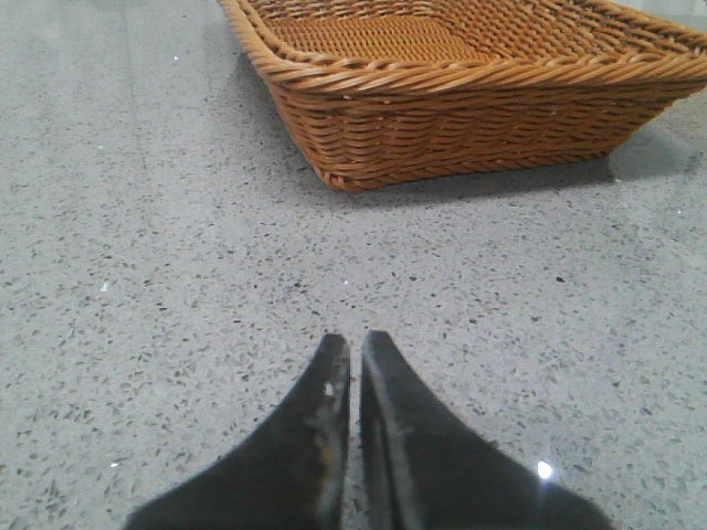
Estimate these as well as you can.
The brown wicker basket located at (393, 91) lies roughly 127 millimeters from the fingertips.
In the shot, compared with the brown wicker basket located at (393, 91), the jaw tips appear lower.
